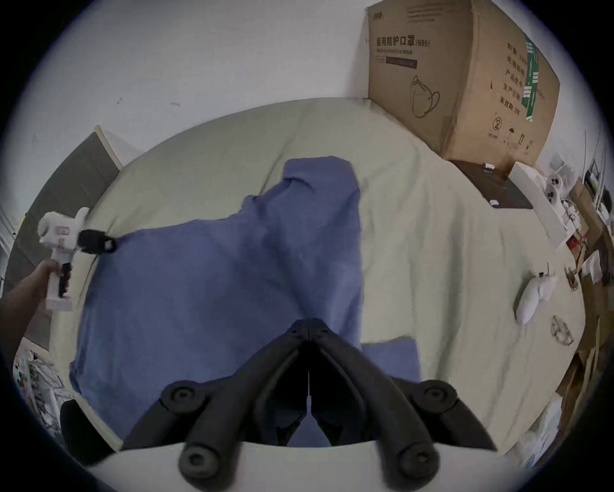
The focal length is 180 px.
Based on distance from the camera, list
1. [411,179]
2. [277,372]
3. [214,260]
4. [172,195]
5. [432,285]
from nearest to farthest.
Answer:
1. [277,372]
2. [432,285]
3. [214,260]
4. [411,179]
5. [172,195]

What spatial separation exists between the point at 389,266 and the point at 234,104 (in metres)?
0.92

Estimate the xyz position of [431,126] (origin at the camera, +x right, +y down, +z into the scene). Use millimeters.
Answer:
(321, -309, 325)

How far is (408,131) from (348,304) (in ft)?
1.69

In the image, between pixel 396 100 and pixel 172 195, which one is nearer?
pixel 172 195

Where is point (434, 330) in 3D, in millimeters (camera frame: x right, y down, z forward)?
(135, 89, 148)

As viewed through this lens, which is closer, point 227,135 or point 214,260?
point 214,260

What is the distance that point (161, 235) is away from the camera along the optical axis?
24.6 cm

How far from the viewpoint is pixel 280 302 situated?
7.26 inches

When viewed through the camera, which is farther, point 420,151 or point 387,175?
point 420,151

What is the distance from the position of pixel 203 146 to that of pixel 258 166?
300 millimetres

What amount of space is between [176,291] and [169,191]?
0.28 m

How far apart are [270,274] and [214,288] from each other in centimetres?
7.3

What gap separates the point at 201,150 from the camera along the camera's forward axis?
1.429 ft

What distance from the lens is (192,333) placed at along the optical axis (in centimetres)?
16.8

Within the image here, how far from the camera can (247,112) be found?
0.61 metres

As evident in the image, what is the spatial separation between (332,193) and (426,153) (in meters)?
0.29

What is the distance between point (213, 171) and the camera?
34.8 centimetres

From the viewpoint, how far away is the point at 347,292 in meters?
0.18

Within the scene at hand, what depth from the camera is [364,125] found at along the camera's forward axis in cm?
41.6

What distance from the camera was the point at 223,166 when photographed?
35.5 centimetres

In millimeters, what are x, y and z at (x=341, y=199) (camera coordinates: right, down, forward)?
(48, -66, 249)

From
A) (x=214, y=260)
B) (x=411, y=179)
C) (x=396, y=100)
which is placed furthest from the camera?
(x=396, y=100)
